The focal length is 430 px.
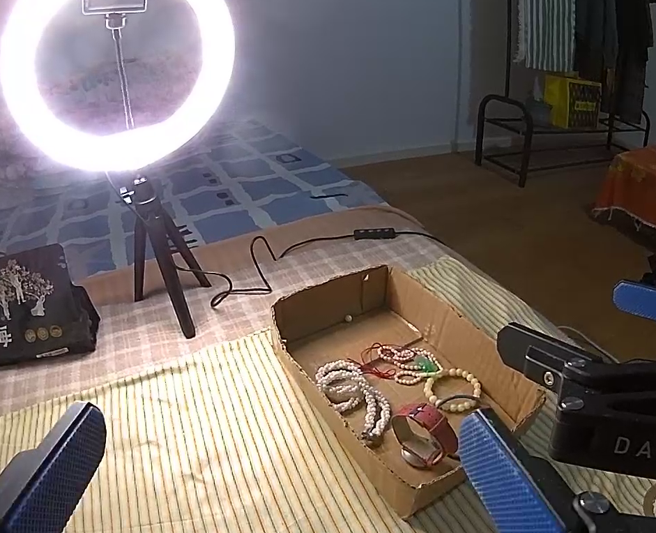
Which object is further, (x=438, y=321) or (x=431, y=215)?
(x=431, y=215)

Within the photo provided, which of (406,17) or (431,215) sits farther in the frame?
(406,17)

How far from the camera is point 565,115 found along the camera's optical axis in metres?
1.890

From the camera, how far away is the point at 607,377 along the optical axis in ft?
0.385

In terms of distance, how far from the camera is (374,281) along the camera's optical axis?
52.5cm

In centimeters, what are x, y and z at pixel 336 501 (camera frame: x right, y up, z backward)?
(1.2, -19.8, -32.6)

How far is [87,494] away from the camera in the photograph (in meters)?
0.313

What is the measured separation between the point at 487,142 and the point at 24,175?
88.79 inches

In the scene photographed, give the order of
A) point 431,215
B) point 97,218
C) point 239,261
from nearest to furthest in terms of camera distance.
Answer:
point 239,261 → point 97,218 → point 431,215

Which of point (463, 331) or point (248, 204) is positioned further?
point (248, 204)

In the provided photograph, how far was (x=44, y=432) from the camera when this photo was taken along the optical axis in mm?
365

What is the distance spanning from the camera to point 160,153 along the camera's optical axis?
453 mm

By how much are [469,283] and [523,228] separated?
1.076 metres

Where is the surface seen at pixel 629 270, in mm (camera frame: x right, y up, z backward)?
(1071, 0, -1244)

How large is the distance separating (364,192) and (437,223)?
0.687 metres

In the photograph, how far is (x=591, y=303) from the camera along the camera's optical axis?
1.104 m

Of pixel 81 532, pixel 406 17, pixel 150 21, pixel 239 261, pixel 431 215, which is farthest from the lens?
pixel 406 17

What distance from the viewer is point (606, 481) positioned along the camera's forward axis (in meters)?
0.315

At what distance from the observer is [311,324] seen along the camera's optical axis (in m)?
0.499

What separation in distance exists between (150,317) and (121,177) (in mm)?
197

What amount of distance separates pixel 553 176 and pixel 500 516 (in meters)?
2.286

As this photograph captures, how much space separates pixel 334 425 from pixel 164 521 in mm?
174

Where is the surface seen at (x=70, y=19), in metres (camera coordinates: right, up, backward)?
(-0.258, 0.264, -0.335)
